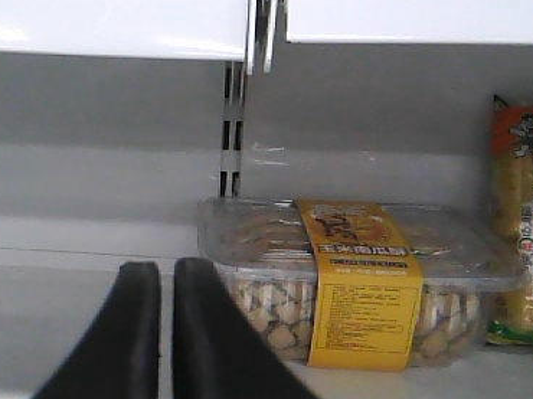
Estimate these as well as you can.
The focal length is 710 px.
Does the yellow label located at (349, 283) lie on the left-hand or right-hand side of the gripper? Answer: Hmm, right.
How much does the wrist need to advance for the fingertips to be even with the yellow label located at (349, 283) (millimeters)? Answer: 332mm or so.
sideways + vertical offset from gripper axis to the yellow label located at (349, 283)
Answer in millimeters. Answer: Move 134mm right and 211mm down.
